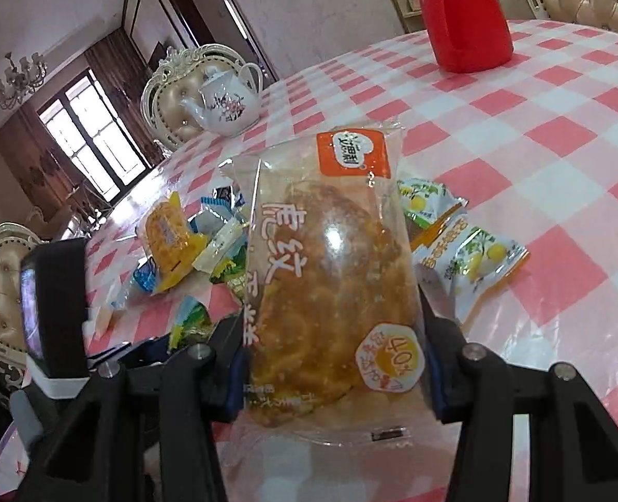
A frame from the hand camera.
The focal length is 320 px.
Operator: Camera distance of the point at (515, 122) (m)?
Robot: Roughly 0.251 meters
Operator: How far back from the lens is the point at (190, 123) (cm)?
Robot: Roughly 122.1 centimeters
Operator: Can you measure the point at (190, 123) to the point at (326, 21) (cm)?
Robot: Roughly 73.6 centimeters
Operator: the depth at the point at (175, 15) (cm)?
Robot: Roughly 200.6 centimeters
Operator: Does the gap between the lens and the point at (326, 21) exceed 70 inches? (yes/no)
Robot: No
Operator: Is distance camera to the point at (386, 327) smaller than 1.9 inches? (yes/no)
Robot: No
